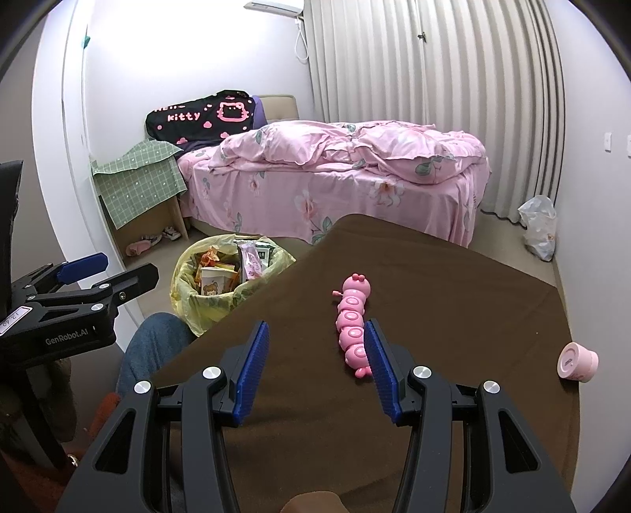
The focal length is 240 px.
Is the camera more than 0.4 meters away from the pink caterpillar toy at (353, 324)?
no

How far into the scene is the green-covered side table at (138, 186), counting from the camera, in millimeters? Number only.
1269

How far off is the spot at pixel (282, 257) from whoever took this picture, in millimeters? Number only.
458

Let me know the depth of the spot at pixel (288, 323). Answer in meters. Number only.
0.306

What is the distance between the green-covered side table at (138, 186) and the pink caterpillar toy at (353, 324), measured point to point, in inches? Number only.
67.2

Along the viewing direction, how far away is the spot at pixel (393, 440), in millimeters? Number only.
180

